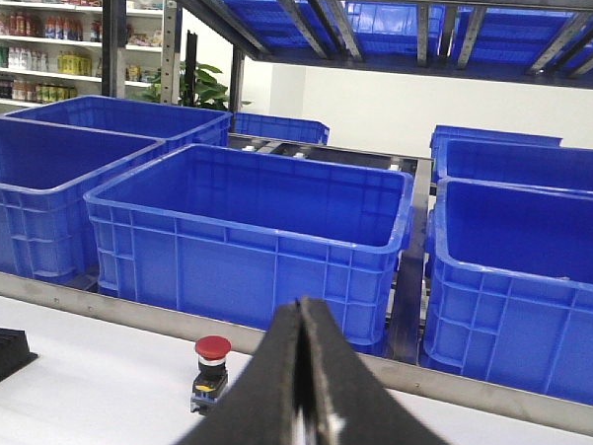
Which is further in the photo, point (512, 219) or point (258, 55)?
point (258, 55)

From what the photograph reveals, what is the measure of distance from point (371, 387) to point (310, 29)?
2.105 meters

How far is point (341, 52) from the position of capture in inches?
94.59

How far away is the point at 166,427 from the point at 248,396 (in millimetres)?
488

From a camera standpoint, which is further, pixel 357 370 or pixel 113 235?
pixel 113 235

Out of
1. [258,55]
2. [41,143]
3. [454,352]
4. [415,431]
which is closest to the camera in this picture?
[415,431]

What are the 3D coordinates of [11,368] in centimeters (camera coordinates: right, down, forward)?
(-32.9, 16.8, 56.9)

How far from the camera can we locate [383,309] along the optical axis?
2.040 ft

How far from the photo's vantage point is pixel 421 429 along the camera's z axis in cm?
6.7

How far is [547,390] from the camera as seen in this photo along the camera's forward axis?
57.4 cm

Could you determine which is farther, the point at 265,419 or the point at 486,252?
the point at 486,252

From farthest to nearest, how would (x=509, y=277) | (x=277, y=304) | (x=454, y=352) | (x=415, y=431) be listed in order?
(x=277, y=304) > (x=454, y=352) > (x=509, y=277) > (x=415, y=431)

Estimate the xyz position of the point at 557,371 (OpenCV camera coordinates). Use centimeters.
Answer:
(29.4, 16.7, 56.1)

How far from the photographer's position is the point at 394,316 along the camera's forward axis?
0.696 metres

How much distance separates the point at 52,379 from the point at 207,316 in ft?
0.650

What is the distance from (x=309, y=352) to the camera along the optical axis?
0.091m

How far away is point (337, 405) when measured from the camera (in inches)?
2.89

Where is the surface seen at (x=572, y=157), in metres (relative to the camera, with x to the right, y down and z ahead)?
(0.590, -0.140, 1.049)

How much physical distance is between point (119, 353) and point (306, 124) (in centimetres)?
178.4

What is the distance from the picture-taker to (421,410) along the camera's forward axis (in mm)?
578

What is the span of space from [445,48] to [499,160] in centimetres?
119.2

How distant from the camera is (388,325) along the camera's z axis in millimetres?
677

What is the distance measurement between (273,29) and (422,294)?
5.691 feet
